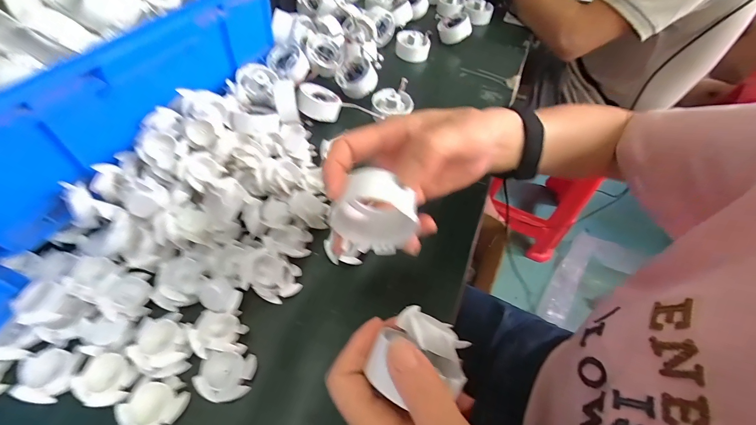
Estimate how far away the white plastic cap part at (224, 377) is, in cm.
25.4
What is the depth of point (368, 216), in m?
0.20
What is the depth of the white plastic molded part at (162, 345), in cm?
25.0
